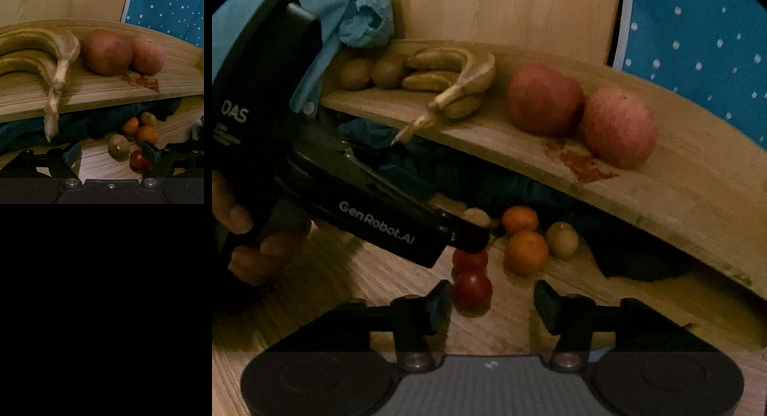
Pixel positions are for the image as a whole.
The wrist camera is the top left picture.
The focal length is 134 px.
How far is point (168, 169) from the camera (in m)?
0.070
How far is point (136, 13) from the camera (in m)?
0.198
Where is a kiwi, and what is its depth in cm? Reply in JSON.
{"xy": [119, 145], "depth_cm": 15.7}
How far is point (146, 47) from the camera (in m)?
0.171
